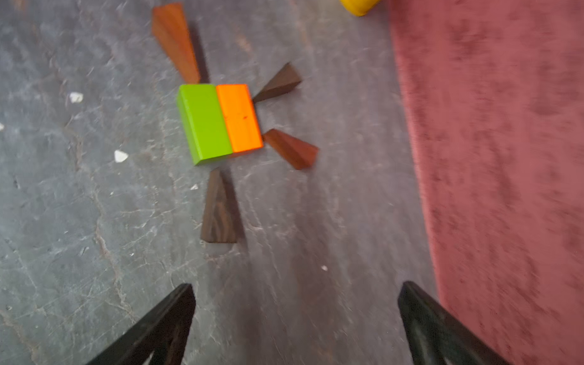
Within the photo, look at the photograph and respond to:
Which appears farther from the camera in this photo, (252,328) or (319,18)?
(319,18)

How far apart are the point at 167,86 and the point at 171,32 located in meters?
0.042

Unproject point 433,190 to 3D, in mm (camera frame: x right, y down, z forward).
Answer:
(296, 14, 442)

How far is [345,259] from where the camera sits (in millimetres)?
299

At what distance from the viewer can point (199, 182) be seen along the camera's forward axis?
0.203m

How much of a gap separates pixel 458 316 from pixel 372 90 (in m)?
0.455

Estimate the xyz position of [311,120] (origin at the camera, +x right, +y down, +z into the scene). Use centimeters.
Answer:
(2.8, -8.0, 29.1)

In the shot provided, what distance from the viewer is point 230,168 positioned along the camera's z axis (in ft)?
0.726

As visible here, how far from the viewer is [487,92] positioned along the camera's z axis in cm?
35.3

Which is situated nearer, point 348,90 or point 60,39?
point 60,39

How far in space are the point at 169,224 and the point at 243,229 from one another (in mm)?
67

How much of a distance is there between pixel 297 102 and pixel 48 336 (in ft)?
0.946

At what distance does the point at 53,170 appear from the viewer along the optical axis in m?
0.150

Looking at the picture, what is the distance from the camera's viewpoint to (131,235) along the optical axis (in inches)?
6.73

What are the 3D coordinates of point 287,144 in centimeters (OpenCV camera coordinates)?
(-0.5, -3.8, 23.0)

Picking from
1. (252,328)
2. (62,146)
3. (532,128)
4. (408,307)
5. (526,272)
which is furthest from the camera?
(526,272)

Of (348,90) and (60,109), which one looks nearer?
(60,109)

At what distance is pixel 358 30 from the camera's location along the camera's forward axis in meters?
0.375

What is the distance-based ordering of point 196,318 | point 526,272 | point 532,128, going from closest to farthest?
1. point 196,318
2. point 532,128
3. point 526,272

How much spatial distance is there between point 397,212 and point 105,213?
398 millimetres

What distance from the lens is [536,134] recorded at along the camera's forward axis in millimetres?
314

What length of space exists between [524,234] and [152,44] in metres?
0.558

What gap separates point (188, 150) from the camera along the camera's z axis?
20.0 centimetres
